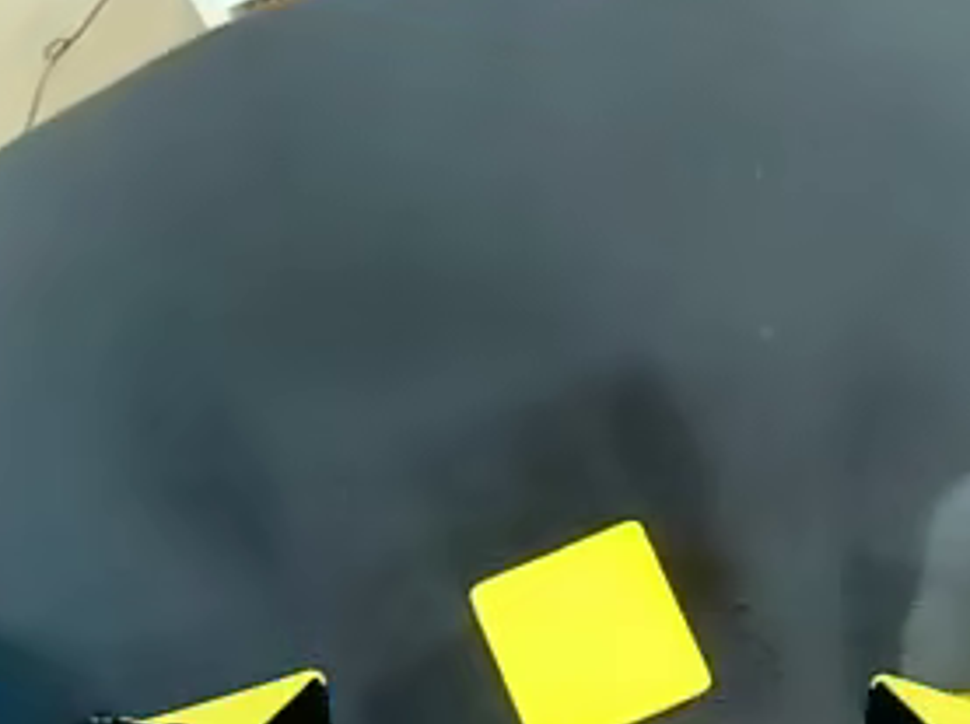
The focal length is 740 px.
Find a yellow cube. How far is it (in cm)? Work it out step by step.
Position in the image: (586, 631)
Edge pixels: (500, 676), (678, 601)
Apparent span = √((678 − 500)² + (676 − 601)²) = 193 px
True span ≈ 3.0 cm
Distance = focal length × true span / apparent span = 740 × 3.0 / 193 = 11.5 cm
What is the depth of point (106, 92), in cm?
19.5
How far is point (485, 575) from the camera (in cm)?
14.4
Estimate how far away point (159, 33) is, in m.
1.191
